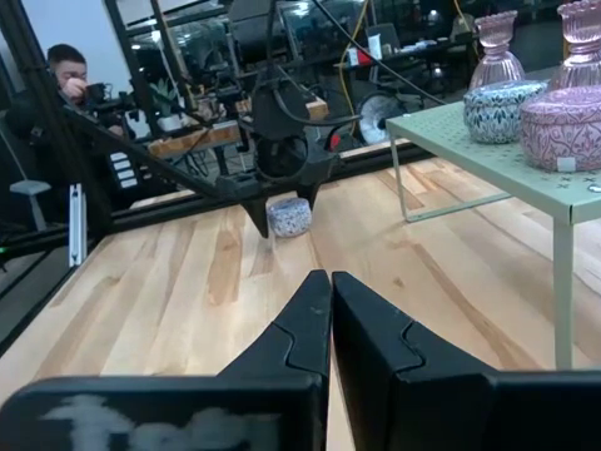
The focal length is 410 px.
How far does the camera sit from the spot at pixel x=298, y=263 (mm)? 501 mm.
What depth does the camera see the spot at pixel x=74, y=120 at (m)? 0.686 m.
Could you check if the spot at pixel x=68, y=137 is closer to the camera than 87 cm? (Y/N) Y.
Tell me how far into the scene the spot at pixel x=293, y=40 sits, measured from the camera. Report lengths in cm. 49.0 cm.
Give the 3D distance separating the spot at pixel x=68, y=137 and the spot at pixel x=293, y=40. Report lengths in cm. 44.4 cm.
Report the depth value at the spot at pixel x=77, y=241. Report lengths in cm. 69.3 cm.
